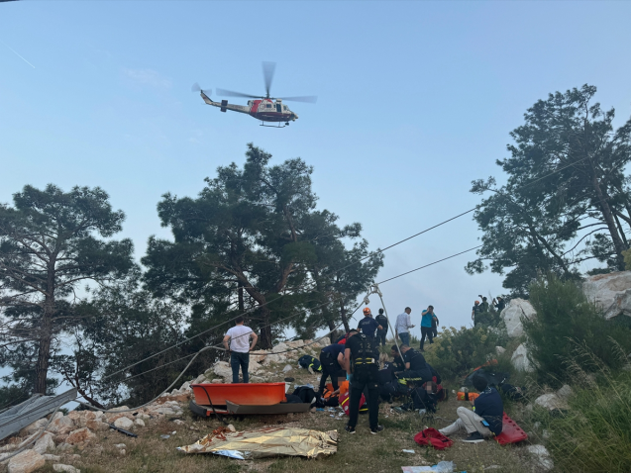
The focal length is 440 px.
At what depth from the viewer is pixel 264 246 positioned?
2317 centimetres

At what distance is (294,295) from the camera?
20126mm

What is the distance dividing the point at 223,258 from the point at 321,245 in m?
5.58

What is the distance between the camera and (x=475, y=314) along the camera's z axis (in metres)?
17.8

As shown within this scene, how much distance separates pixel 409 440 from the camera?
20.8ft

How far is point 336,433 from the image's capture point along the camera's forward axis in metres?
6.21

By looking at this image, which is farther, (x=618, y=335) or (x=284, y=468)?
(x=618, y=335)

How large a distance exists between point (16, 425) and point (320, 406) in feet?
16.7

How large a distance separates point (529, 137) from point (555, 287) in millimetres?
14711

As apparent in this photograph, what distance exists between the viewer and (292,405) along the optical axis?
24.1 ft

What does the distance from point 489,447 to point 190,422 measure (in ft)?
15.5

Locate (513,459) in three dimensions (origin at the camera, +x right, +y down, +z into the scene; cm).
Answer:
(225, 254, 496)

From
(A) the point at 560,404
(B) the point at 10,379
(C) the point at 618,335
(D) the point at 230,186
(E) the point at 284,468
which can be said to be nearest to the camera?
(E) the point at 284,468

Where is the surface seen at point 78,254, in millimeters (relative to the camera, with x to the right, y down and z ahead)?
(-10505, 814, 19400)

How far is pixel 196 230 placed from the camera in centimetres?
2172

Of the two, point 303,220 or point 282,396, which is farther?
point 303,220

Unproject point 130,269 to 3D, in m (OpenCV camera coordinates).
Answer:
(-8.66, 1.55, 20.45)

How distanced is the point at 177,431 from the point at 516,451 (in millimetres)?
4915

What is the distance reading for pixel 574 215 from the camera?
19786 mm

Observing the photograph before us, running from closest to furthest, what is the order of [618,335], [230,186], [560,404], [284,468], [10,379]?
[284,468], [560,404], [618,335], [10,379], [230,186]

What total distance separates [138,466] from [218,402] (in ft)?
7.70

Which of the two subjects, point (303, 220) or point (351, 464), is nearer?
point (351, 464)

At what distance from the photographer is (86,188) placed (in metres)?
20.8
